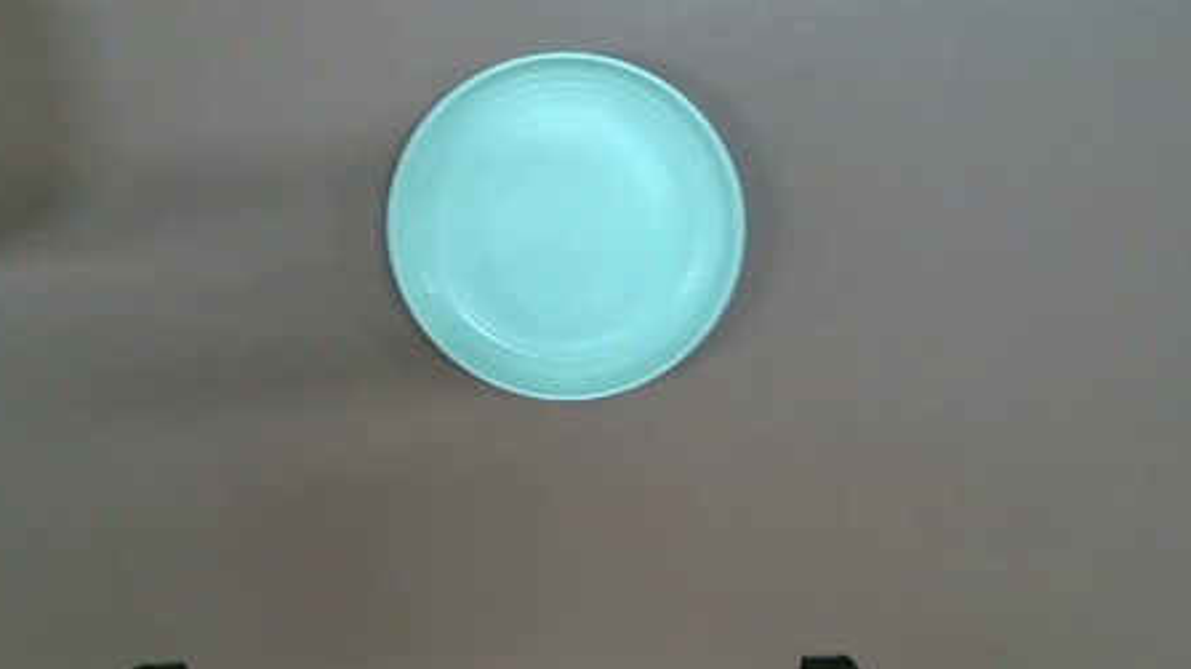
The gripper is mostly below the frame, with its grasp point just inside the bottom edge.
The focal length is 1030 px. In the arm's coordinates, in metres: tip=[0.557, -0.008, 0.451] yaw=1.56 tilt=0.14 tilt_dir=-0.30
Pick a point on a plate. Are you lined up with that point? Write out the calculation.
Plate: at (568, 193)
Spot straight below the gripper: (589, 182)
Offset right in the picture ≈ -0.011 m
Offset up in the picture ≈ -0.006 m
Picture right, in the arm's axes = (cos(yaw), sin(yaw)) = (cos(1.56), sin(1.56)) = (0.011, 1.000)
Picture up, in the arm's axes = (-sin(yaw), cos(yaw)) = (-1.000, 0.011)
Move = offset right × picture right + offset up × picture up = -0.011 × (0.011, 1.000) + (-0.006) × (-1.000, 0.011) = (0.006, -0.011) m
Goal = tip + move = (0.557, -0.008) + (0.006, -0.011) = (0.563, -0.019) m
Length of the move = √(0.006² + (-0.011)²) = 0.013 m
Lined up (within 0.02 m)? 0.013 < 0.02, so yes
